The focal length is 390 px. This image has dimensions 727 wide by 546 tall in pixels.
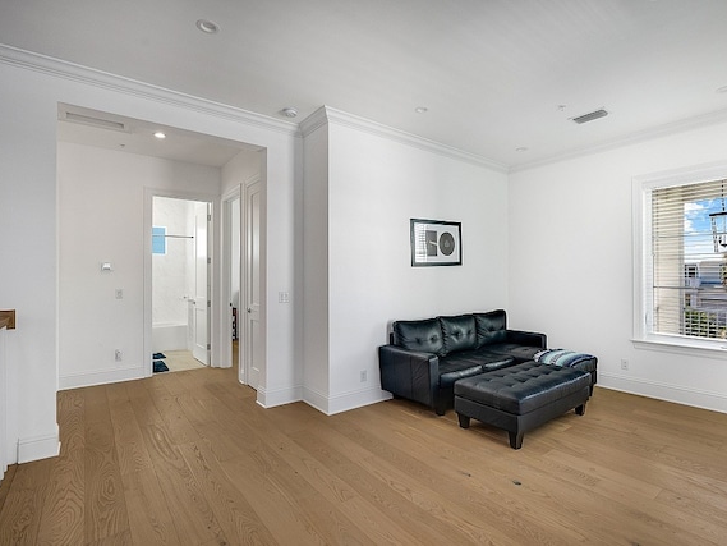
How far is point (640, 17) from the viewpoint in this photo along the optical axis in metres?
2.25

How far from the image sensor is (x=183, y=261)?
24.5ft

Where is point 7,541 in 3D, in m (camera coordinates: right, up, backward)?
(-1.74, -1.31, -1.98)

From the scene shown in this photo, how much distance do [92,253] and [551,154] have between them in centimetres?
579

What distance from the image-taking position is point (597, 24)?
234 centimetres

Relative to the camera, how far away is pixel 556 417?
3.35 m

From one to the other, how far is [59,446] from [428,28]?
3.88 metres

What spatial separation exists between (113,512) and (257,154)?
3.50 m

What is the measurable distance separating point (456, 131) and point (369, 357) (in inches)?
102

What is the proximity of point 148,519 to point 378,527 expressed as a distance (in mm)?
1238

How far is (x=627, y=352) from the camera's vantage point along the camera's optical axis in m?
4.20

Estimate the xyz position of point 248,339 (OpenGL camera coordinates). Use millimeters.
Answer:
(-1351, -786, -4658)

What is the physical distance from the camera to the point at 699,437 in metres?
2.99

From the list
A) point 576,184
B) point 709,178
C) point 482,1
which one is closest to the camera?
point 482,1

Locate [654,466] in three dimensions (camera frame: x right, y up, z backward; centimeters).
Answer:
(200, -132, -257)

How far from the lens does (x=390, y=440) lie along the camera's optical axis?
3079mm

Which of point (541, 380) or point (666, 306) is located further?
point (666, 306)

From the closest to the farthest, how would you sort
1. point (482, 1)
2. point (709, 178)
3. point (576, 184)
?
point (482, 1) → point (709, 178) → point (576, 184)

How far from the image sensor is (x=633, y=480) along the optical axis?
240 cm

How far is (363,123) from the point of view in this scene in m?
3.86

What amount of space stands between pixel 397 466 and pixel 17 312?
9.25ft

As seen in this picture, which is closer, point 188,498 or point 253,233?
point 188,498

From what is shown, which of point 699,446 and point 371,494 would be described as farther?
point 699,446
